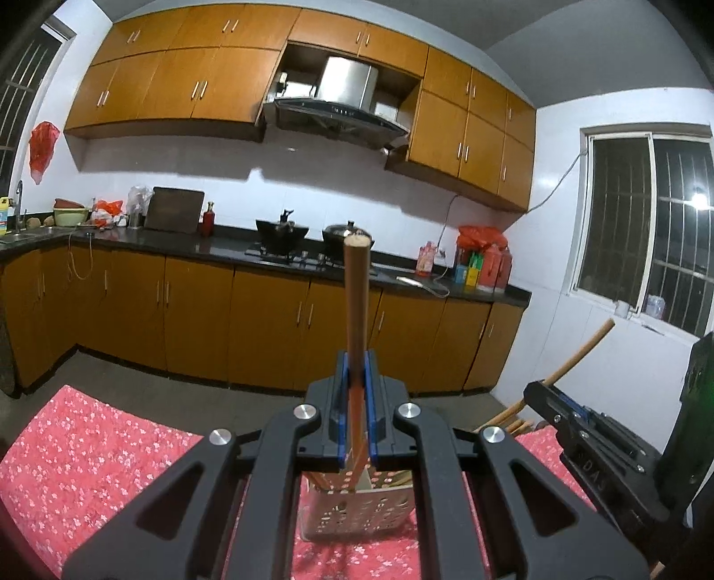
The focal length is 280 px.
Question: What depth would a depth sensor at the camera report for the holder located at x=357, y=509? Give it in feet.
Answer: 0.7 ft

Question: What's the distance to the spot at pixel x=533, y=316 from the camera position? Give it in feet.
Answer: 5.4 ft

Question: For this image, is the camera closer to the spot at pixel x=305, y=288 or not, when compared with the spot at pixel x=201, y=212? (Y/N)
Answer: Y

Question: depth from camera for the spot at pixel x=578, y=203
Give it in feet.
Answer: 4.3 ft

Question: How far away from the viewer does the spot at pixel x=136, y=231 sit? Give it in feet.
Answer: 4.2 ft

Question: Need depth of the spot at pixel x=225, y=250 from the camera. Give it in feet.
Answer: 4.2 ft

